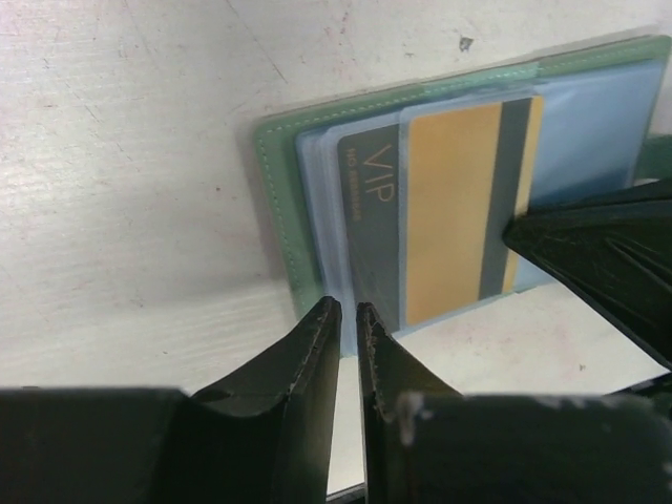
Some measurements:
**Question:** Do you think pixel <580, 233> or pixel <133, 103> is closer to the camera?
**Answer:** I'd say pixel <133, 103>.

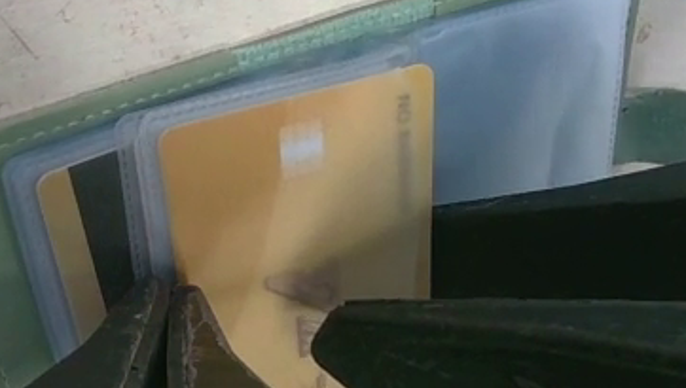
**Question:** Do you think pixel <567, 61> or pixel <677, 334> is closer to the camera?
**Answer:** I'd say pixel <677, 334>.

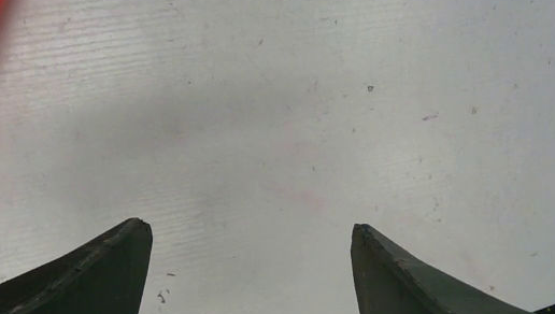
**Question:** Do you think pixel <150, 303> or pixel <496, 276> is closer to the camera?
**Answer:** I'd say pixel <150, 303>.

